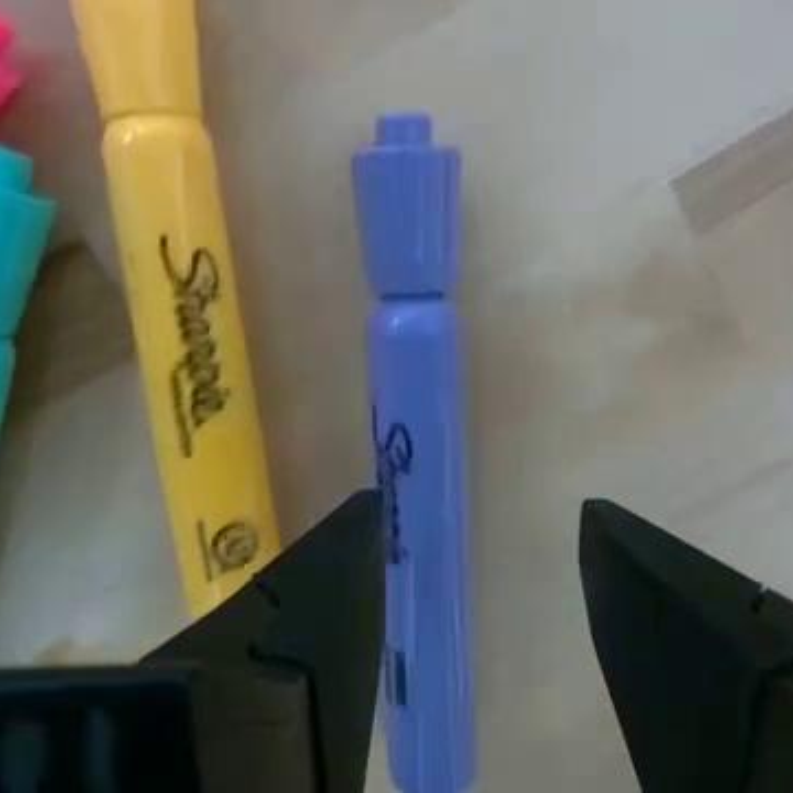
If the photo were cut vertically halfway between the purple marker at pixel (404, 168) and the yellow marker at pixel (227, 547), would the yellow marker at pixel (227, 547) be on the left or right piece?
left
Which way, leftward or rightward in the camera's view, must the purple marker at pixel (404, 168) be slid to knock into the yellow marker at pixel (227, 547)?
leftward
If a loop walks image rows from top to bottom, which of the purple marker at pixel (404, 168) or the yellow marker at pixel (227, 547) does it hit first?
the purple marker
